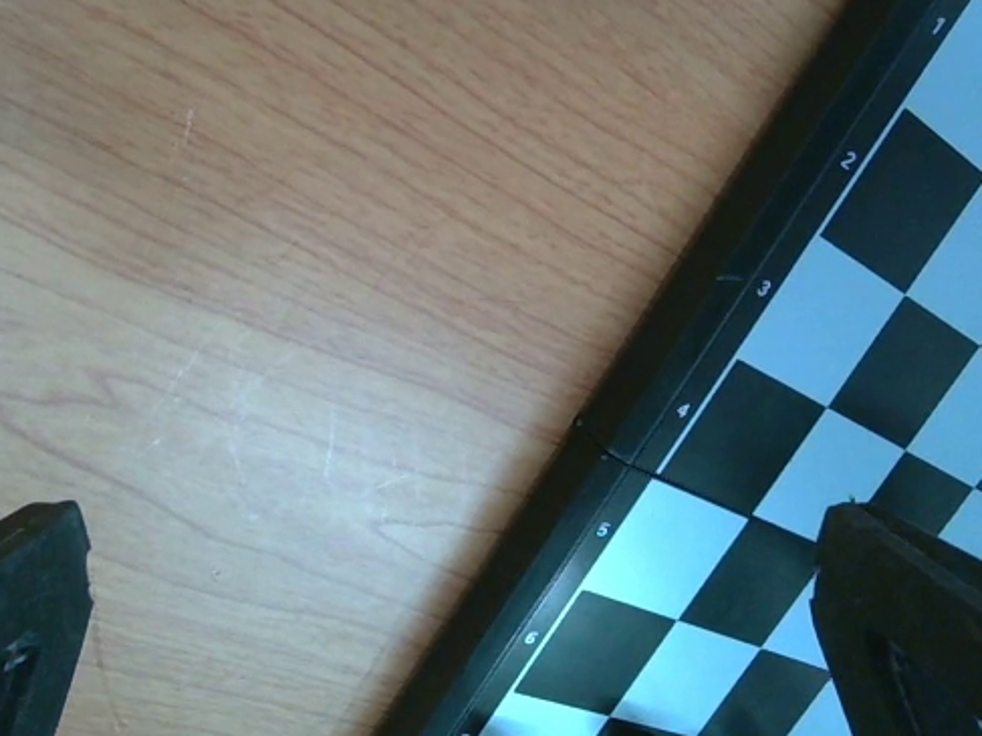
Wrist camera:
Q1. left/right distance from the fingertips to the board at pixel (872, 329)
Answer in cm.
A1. Right by 9.8 centimeters.

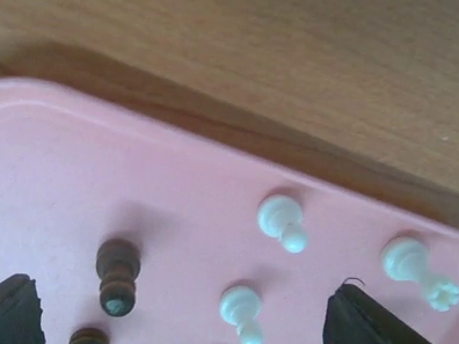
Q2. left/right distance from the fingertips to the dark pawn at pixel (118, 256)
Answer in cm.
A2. Left by 2.4 centimeters.

